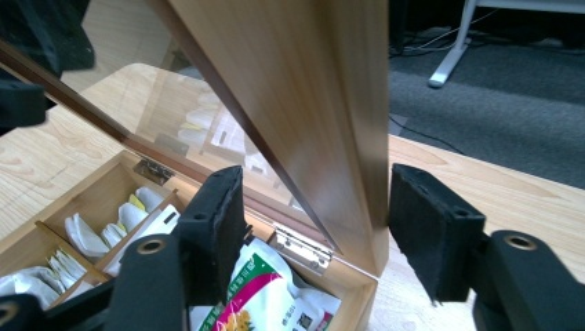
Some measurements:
Operator: distance from point <162, 174> to point <264, 226> in centimetres?
Robot: 10 cm
Operator: Next, the distance between point <574, 116> and point <177, 258>. Use centimetres.
Robot: 169 cm
Operator: Ranking point <574, 116> and point <177, 258> by distance from the camera, which comes out farther?
Robot: point <574, 116>
Operator: Tell me by how much point <162, 174> is farther from the camera than point <548, 253>. Use centimetres.
Robot: 17 cm
Operator: So how far away from us is point <509, 68> in this picture in centimetres?
Robot: 151 cm
Operator: I need to know which is nearer the camera, point <109, 182> or point <264, 226>.
Robot: point <264, 226>
Operator: how far away is point <509, 68> from point <548, 253>
Use centimetres.
Robot: 187 cm
